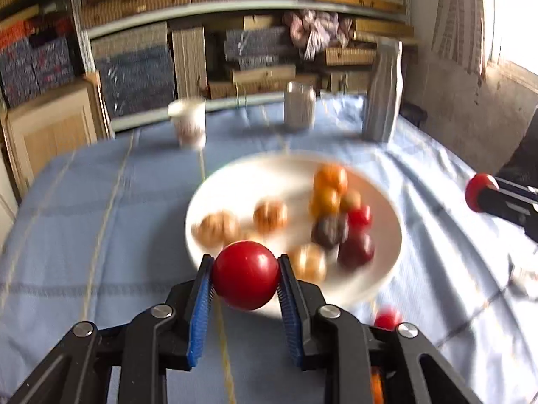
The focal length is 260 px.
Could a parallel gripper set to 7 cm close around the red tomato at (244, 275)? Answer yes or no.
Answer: Yes
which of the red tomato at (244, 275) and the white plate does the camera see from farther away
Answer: The white plate
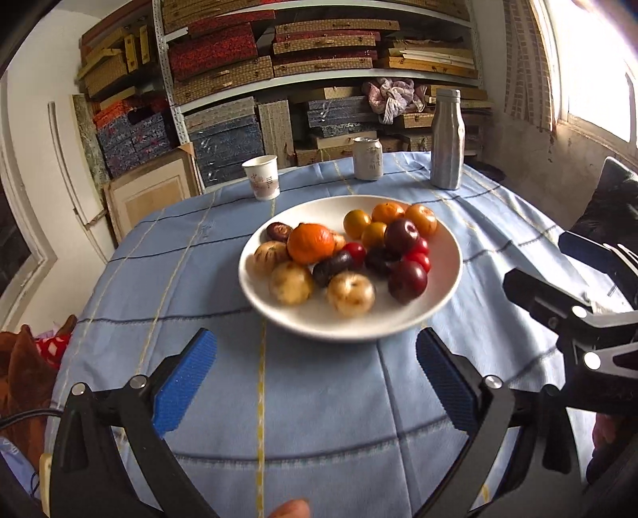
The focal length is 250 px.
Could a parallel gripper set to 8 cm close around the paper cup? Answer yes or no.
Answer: Yes
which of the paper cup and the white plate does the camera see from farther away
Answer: The paper cup
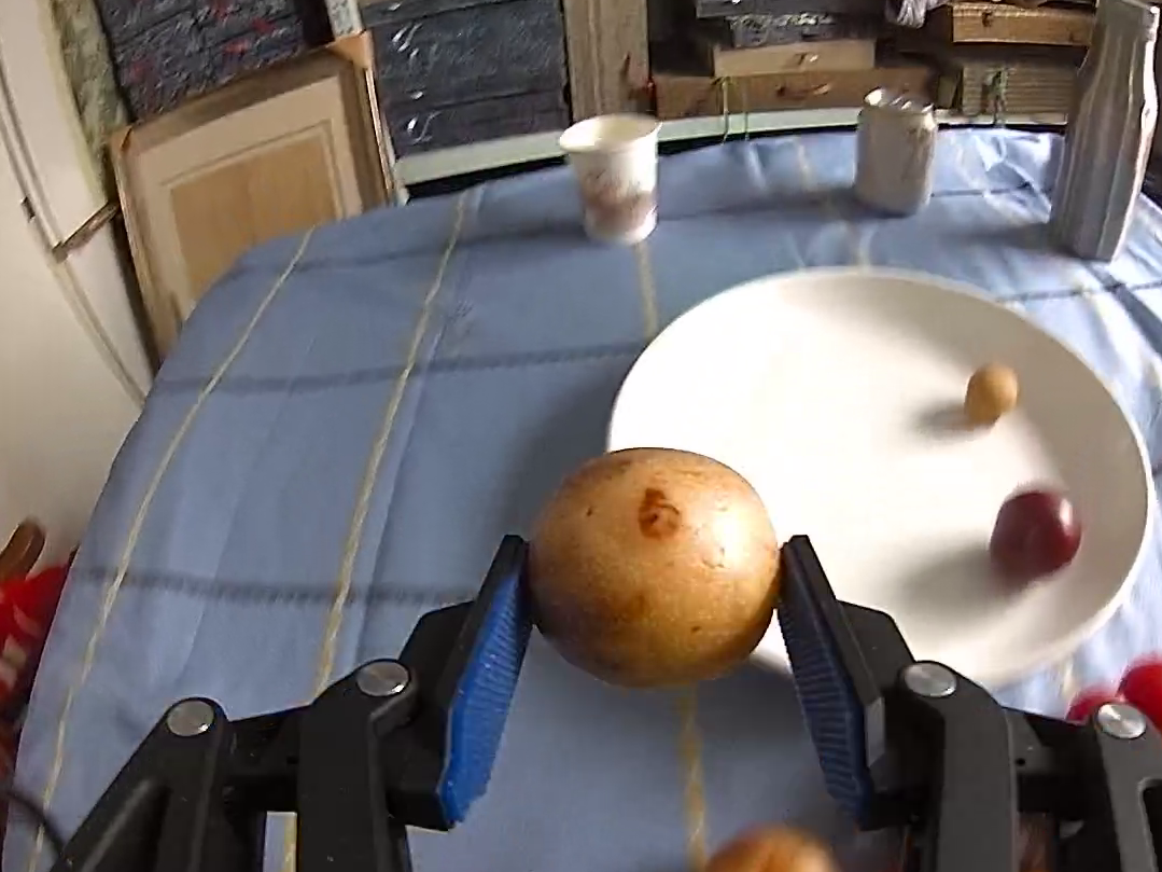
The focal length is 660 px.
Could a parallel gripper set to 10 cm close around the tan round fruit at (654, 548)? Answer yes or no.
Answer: Yes
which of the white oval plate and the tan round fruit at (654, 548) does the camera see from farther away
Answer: The white oval plate
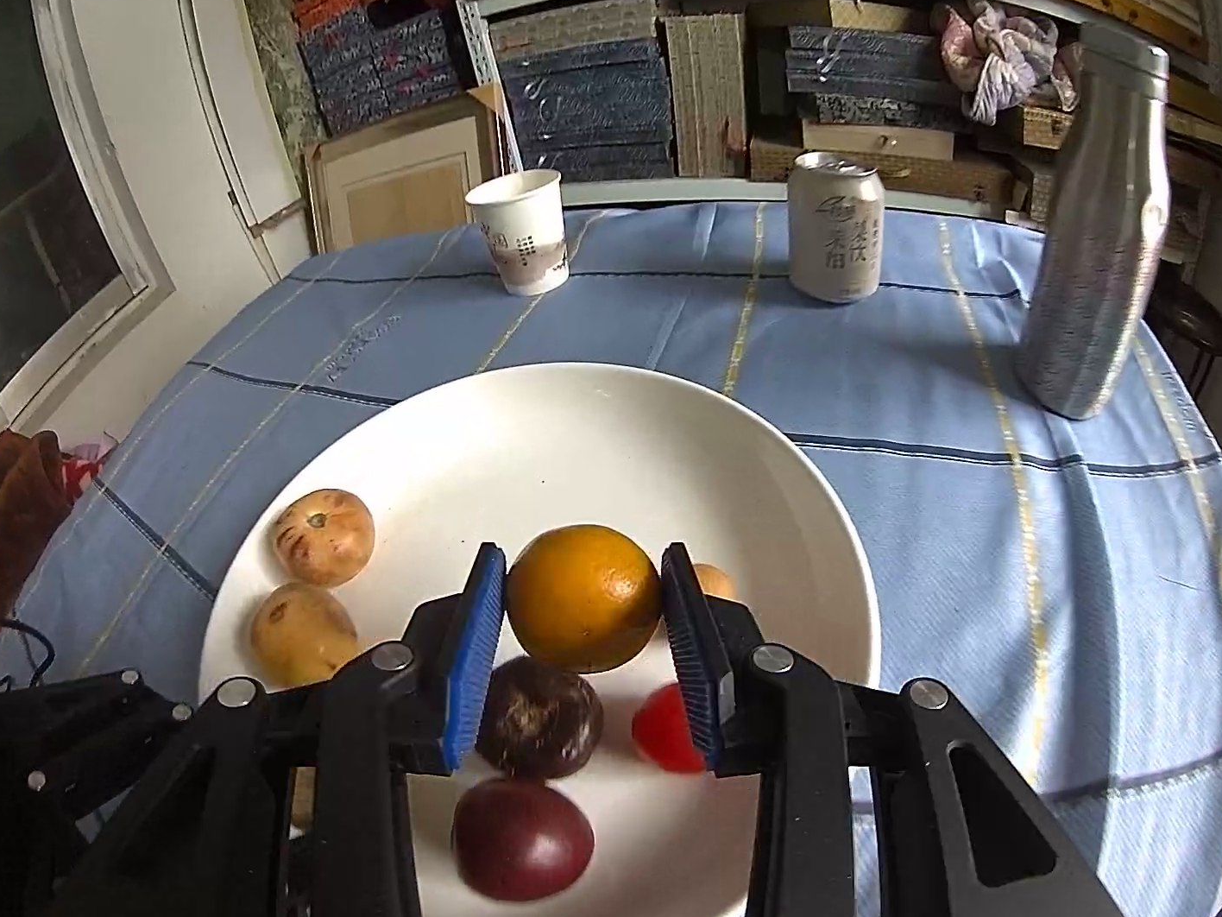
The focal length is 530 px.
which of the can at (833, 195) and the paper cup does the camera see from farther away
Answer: The paper cup
